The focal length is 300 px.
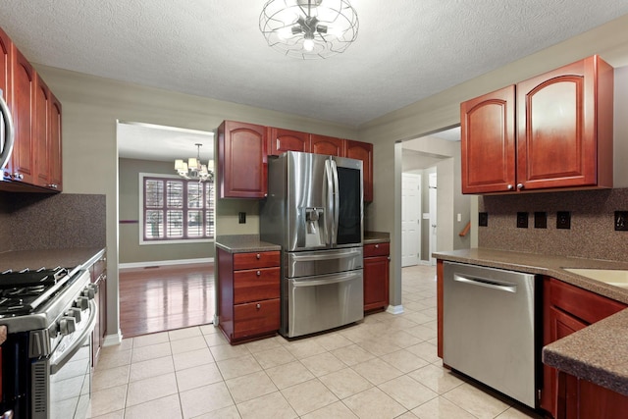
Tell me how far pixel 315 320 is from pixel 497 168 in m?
2.02

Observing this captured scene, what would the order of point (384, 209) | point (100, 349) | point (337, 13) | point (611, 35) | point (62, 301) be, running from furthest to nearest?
1. point (384, 209)
2. point (100, 349)
3. point (611, 35)
4. point (337, 13)
5. point (62, 301)

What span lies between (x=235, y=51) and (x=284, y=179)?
111 centimetres

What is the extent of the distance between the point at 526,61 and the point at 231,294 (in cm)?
310

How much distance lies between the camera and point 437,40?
2.09 meters

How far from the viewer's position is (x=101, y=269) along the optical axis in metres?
2.38

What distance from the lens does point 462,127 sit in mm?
2408

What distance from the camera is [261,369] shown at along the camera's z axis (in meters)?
2.28

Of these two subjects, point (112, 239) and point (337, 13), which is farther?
point (112, 239)

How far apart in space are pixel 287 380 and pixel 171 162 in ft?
20.2

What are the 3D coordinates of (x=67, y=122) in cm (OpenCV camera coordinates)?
(-212, -75, 256)

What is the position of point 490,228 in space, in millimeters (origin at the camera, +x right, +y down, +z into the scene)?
(1503, 159, 2541)

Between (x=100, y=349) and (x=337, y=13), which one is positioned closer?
(x=337, y=13)

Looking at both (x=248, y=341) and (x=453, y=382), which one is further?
(x=248, y=341)

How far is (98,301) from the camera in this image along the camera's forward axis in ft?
7.17

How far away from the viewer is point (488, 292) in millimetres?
1889

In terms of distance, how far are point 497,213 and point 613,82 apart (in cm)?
109

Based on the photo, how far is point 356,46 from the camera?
85.7 inches

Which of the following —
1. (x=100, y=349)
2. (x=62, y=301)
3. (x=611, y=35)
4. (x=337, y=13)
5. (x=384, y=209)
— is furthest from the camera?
(x=384, y=209)

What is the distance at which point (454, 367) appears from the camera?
213 cm

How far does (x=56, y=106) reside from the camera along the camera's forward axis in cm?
240

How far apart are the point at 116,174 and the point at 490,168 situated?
3.18 meters

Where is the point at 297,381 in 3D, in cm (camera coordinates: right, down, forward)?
(-11, 122, 211)
